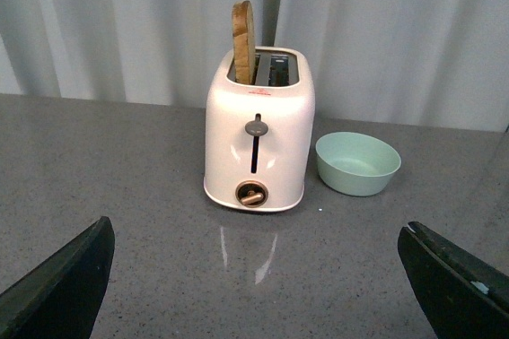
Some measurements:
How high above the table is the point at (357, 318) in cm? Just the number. 0.0
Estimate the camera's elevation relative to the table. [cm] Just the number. 30.5
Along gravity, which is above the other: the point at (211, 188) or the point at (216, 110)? point at (216, 110)
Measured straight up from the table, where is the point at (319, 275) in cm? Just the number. 0.0
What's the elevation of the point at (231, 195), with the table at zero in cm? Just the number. 3.9
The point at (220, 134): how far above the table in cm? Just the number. 11.9
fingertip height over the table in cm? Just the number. 23.4
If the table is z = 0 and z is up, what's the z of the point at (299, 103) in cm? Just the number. 15.8
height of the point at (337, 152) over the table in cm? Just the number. 1.9
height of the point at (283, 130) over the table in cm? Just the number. 13.3
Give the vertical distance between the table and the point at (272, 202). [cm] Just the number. 3.5
